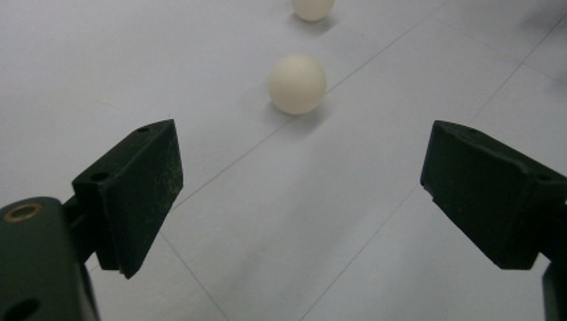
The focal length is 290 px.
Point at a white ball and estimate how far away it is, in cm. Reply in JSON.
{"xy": [298, 79], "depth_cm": 18.3}
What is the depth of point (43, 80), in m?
0.221
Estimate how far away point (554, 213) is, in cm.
6.5
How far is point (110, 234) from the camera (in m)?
0.068
